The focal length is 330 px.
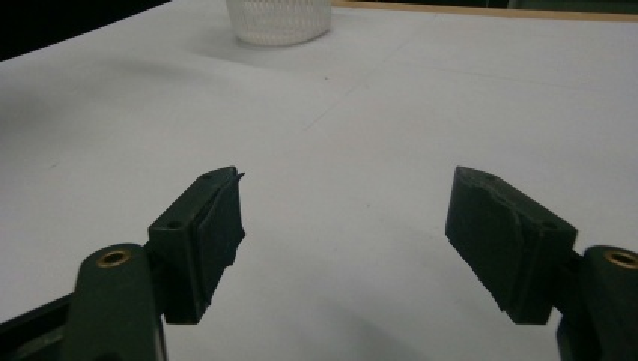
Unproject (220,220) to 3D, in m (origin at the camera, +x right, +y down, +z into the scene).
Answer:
(-0.025, 0.010, 0.083)

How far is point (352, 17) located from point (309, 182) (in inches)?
12.24

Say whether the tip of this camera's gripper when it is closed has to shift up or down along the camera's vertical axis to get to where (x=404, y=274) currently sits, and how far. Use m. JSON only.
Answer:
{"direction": "down", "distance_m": 0.036}

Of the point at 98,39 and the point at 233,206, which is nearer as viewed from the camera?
the point at 233,206

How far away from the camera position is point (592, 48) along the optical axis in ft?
0.93

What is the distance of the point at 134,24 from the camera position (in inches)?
20.65

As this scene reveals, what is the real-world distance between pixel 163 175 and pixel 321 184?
11.1 centimetres

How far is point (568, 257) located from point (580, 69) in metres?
0.27

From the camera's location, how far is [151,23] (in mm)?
524

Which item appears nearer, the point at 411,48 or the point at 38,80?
the point at 411,48

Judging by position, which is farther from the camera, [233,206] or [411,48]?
[411,48]

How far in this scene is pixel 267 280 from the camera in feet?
0.50

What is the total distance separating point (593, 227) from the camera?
0.505ft

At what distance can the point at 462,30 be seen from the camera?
0.35 metres

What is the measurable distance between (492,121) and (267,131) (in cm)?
16.0

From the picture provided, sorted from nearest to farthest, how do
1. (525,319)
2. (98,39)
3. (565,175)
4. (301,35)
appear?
(525,319)
(565,175)
(301,35)
(98,39)

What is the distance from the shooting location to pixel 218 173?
9.5cm

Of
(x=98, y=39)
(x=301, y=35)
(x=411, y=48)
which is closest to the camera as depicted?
(x=411, y=48)

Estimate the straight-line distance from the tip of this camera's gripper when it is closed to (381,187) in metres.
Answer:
0.08

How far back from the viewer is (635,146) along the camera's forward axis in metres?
0.19

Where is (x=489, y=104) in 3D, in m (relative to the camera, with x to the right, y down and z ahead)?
(0.126, -0.056, 0.239)

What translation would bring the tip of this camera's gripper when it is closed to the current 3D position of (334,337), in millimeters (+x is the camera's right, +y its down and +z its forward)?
(-2, 57, 18)

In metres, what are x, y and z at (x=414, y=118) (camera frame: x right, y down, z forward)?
(0.070, -0.045, 0.238)

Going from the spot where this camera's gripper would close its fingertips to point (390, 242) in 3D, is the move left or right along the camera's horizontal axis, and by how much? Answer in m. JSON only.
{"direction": "right", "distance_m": 0.027}

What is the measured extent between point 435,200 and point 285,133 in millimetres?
119

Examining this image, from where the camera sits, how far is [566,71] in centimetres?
26.0

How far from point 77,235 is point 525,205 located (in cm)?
22.2
